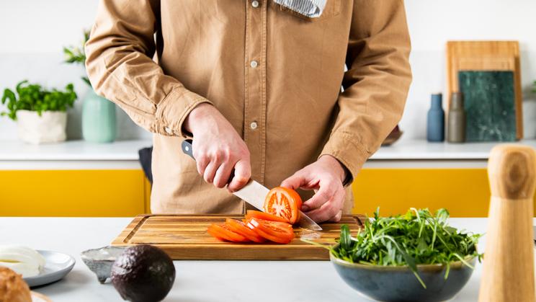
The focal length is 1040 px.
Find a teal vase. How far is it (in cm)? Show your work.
Location: (98, 119)
Edges: (92, 89), (102, 142)
Size in the image = sqrt((102 - 92)^2 + (142 - 89)^2) = 54 px
Actual size: about 17.0 cm
Distance = focal length * actual size / size in the image = 1040 * 17.0 / 54 = 327.4 cm
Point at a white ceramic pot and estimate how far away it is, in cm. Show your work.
Location: (41, 126)
Edges: (16, 125), (65, 127)
Size in the image = sqrt((65 - 16)^2 + (127 - 125)^2) = 49 px
Actual size: about 15.5 cm
Distance = focal length * actual size / size in the image = 1040 * 15.5 / 49 = 329.0 cm
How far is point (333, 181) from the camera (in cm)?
199.7
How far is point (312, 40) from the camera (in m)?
2.142
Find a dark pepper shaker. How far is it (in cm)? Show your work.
Location: (456, 120)
Edges: (455, 142), (457, 92)
Size in the image = sqrt((457 - 455)^2 + (142 - 92)^2) = 50 px
Actual size: about 15.7 cm
Distance = focal length * actual size / size in the image = 1040 * 15.7 / 50 = 326.6 cm
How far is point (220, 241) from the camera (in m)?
1.870
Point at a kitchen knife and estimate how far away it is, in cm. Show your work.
Location: (256, 194)
Edges: (181, 148), (321, 230)
Size in the image = sqrt((321 - 181)^2 + (230 - 148)^2) = 162 px
Actual size: about 31.2 cm
Distance = focal length * actual size / size in the image = 1040 * 31.2 / 162 = 200.3 cm
